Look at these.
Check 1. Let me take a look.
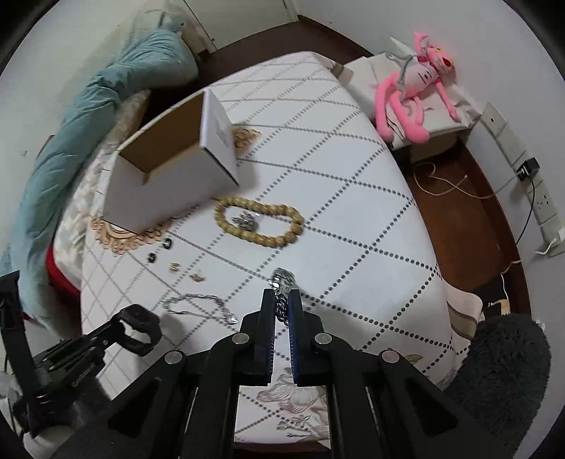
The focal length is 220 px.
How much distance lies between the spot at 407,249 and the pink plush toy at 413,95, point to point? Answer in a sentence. distance from the spot at 407,249 to the pink plush toy at 413,95 is roughly 25.1in
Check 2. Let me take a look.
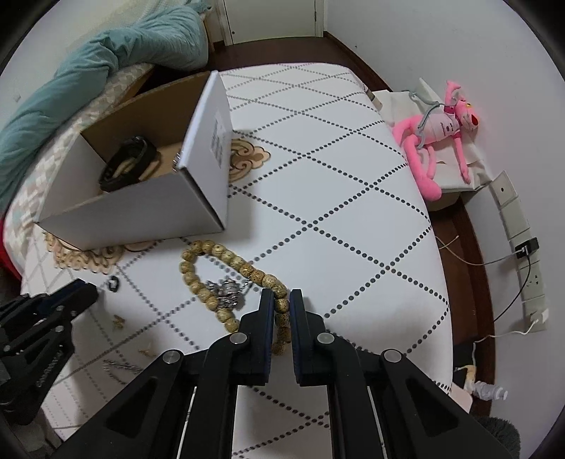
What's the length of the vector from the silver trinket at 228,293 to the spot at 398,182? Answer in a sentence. The silver trinket at 228,293 and the spot at 398,182 are 6.3in apart.
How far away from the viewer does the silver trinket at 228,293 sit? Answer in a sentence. Along the camera's viewing axis, the silver trinket at 228,293 is 5.4in out.
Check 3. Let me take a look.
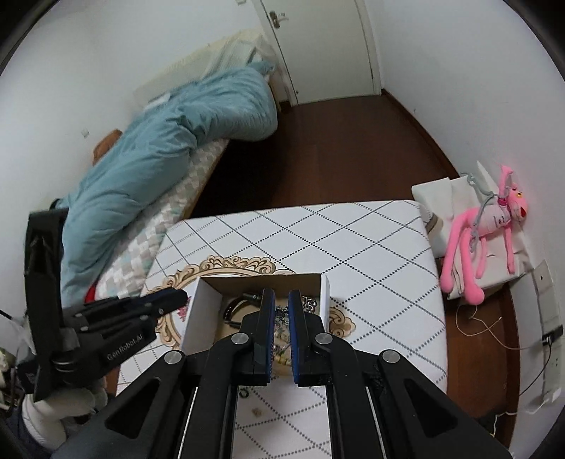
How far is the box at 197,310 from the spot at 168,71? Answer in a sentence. In the real scene, the box at 197,310 and the spot at 168,71 are separated by 92.7in, point to point.
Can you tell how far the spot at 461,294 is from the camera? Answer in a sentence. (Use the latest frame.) As far as I can tell, the spot at 461,294 is 16.3in from the camera.
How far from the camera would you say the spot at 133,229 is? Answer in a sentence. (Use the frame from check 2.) The camera sees the spot at 133,229 at a depth of 5.4in.
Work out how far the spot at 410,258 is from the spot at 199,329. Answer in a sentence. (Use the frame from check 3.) The real-world distance between the spot at 410,258 and the spot at 199,329 is approximately 12.8in.
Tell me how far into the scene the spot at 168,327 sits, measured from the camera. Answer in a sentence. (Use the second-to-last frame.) The scene depth at the spot at 168,327 is 5.2in.
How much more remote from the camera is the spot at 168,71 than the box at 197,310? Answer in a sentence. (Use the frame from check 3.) How much farther the spot at 168,71 is than the box at 197,310 from the camera: 46.5in.
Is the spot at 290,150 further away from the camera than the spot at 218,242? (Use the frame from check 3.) Yes.
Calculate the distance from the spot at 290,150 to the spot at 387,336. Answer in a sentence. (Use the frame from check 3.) The distance of the spot at 290,150 from the spot at 387,336 is about 52.7in.
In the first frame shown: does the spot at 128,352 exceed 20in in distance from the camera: No.
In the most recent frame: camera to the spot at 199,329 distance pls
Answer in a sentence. The distance between the camera and the spot at 199,329 comes out to 10.9in.
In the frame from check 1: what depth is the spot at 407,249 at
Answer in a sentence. The spot at 407,249 lies at roughly 6.4in from the camera.
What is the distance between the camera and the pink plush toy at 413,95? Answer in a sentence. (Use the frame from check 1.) The distance between the lens and the pink plush toy at 413,95 is 18.7in.
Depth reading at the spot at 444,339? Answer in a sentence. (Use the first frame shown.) From where the picture was taken, the spot at 444,339 is about 5.1in away.
